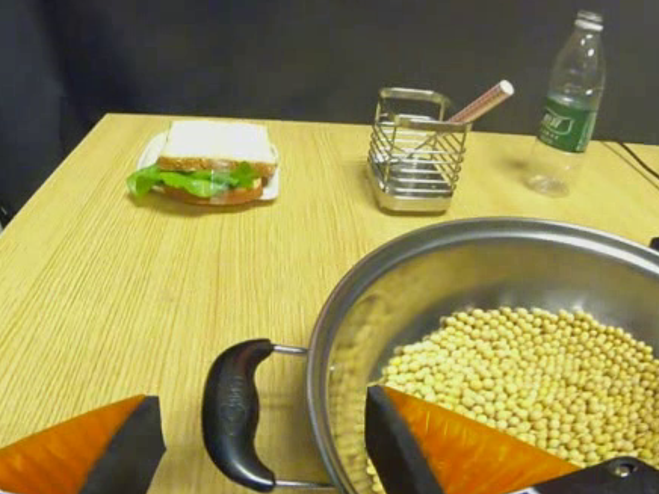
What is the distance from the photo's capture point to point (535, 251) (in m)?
0.285

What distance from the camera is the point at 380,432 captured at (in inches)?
5.42

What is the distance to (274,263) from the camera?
0.354 meters

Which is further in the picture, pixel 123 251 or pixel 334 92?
pixel 334 92

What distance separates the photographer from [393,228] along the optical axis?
41.5 cm

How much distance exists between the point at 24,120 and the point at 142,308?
482mm

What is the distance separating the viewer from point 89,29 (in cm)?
54.7

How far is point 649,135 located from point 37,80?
104.4 centimetres

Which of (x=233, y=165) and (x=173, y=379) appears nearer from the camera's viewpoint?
(x=173, y=379)

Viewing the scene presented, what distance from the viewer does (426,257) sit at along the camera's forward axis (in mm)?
257

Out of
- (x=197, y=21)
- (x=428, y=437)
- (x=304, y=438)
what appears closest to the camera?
(x=428, y=437)

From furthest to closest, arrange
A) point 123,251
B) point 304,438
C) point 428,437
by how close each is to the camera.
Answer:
point 123,251
point 304,438
point 428,437

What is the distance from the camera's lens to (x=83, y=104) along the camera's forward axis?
631mm

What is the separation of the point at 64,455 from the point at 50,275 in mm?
238

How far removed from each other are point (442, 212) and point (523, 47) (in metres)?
0.412

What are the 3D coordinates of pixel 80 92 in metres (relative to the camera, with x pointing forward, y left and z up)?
(0.617, 0.370, 0.253)

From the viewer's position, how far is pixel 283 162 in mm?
500

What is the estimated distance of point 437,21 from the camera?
606 millimetres

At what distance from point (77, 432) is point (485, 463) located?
105 millimetres

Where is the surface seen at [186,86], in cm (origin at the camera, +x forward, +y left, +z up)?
(63.4, 20.3, 25.8)

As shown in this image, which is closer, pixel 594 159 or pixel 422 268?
pixel 422 268

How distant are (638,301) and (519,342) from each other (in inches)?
3.64

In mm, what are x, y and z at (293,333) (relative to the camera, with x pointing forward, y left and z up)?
(296, 21, -61)
